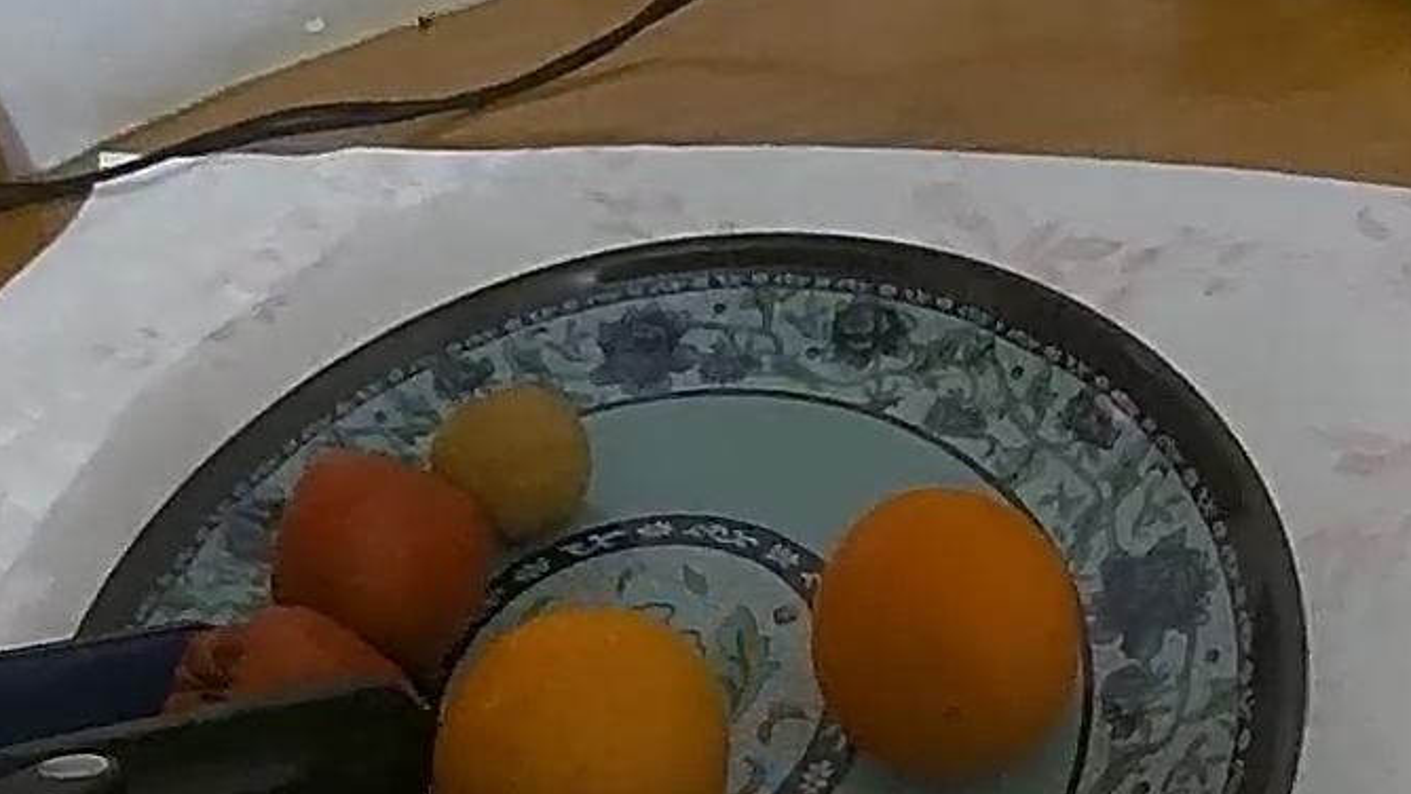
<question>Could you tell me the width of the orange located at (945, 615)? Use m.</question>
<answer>about 0.031 m</answer>
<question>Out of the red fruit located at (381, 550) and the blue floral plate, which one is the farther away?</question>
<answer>the blue floral plate</answer>
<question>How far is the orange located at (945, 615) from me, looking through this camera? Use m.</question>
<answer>about 0.141 m</answer>
